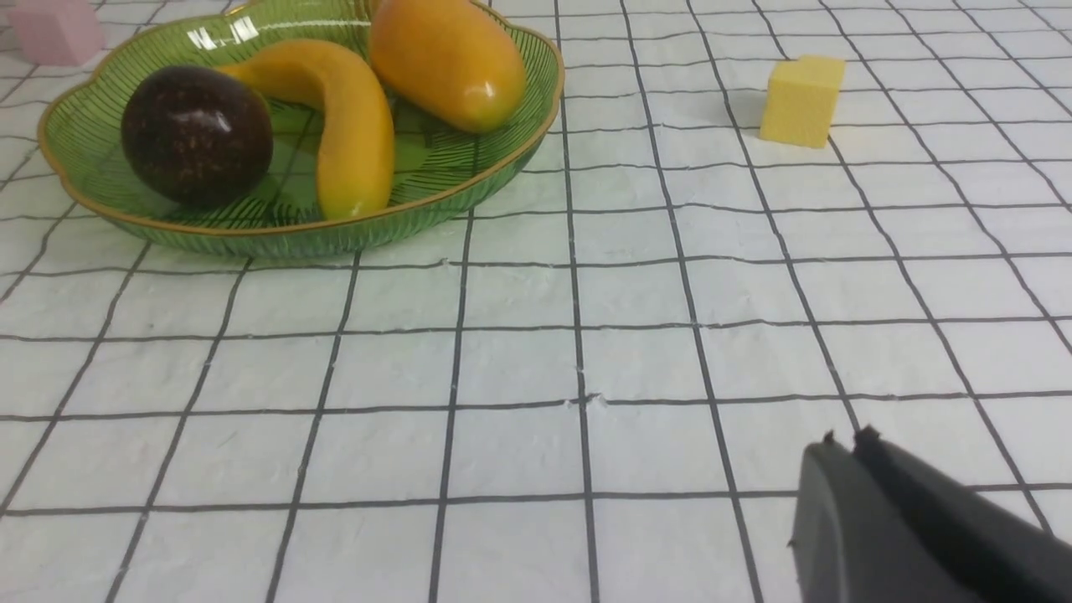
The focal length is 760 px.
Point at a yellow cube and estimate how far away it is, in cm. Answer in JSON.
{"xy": [802, 99], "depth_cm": 39.0}
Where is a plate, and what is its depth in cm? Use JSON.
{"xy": [101, 134], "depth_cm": 38.4}
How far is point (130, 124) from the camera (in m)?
0.336
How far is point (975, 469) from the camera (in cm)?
25.8
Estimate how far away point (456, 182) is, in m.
0.382
